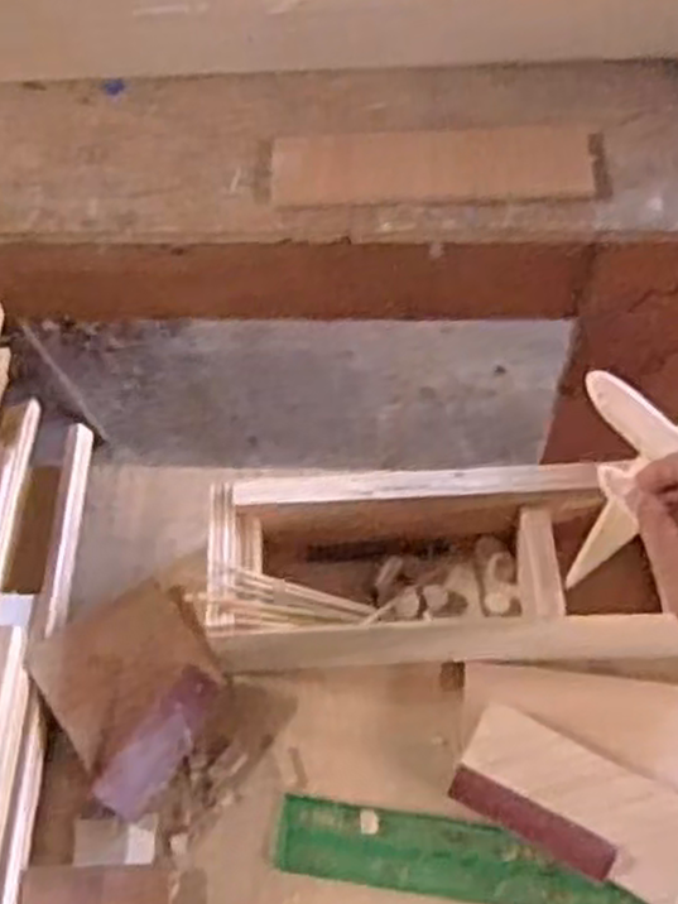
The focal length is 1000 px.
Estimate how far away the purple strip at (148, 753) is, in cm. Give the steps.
Endpoints: (209, 673), (103, 810)
Real size ≈ 10.6 cm
Apparent size = sqrt((209 - 103)^2 + (810 - 673)^2) = 173 px
Depth = focal length * real size / apparent size = 1000 * 10.6 / 173 = 61.3 cm
